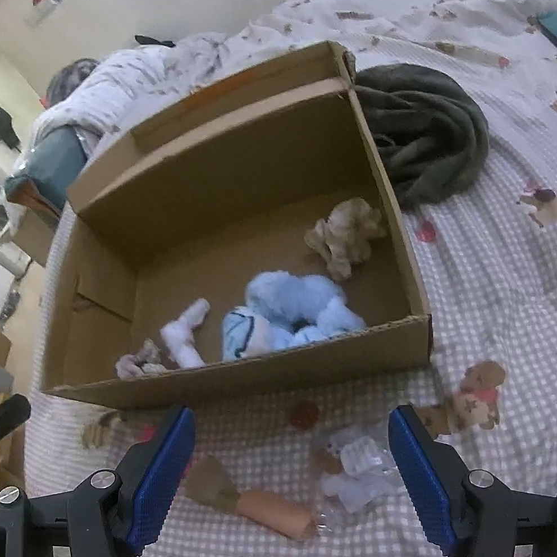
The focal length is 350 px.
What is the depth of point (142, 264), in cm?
37.4
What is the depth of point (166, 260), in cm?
36.1
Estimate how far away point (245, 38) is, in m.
0.922
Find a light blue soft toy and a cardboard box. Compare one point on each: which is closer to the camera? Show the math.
Light blue soft toy: at (289, 311), depth: about 24.8 cm
Cardboard box: at (211, 192), depth: about 29.7 cm
Comparison: 24.8 < 29.7
Answer: light blue soft toy
